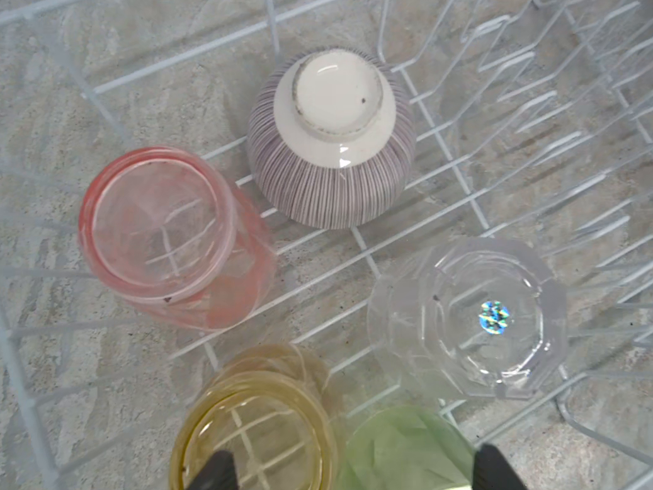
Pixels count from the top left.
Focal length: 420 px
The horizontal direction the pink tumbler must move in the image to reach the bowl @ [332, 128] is right.
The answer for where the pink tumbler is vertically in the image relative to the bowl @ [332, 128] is down.
